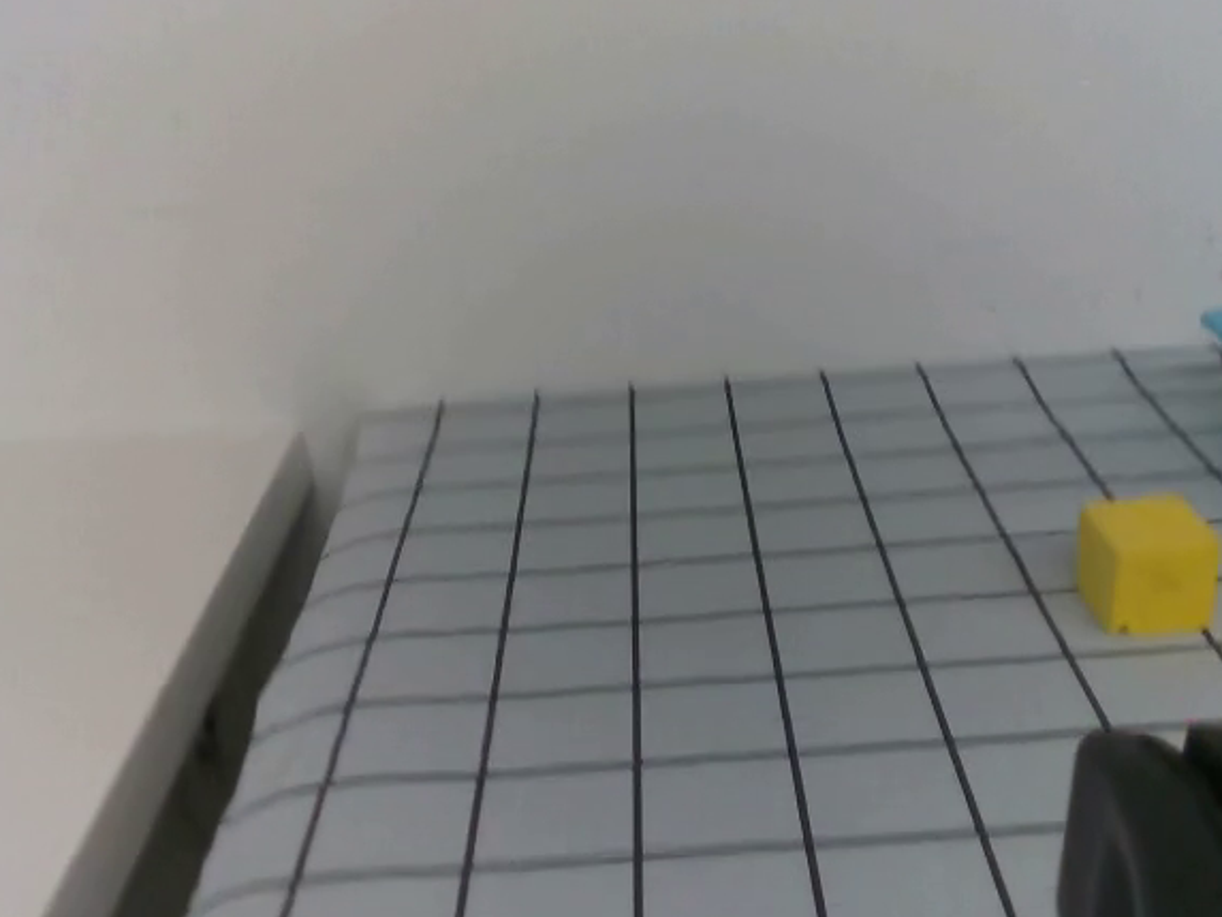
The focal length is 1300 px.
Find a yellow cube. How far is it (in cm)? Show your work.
Position in the image: (1146, 563)
Edge pixels: (1075, 565), (1218, 565)
Span in the image = 1218 - 1075 = 143 px
True span: about 5.2 cm
Depth = focal length * true span / span in the image = 1300 * 5.2 / 143 = 47.3 cm
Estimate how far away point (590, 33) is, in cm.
63.4
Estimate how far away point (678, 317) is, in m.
0.70
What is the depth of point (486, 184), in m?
0.67
